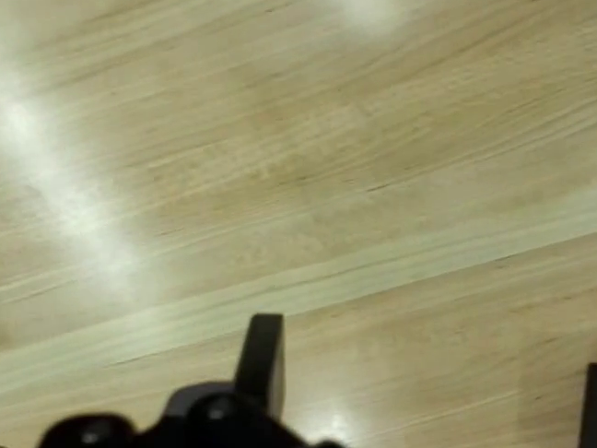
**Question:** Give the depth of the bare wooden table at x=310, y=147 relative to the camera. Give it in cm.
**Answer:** 36.5 cm

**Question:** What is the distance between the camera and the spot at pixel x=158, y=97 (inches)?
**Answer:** 14.7 in

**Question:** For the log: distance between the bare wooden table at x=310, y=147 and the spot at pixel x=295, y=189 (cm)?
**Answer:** 2.5 cm

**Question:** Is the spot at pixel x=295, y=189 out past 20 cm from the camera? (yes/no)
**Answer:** yes

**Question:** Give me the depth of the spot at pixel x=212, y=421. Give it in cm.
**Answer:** 10.8 cm

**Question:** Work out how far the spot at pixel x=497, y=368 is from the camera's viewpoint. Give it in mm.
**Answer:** 375 mm

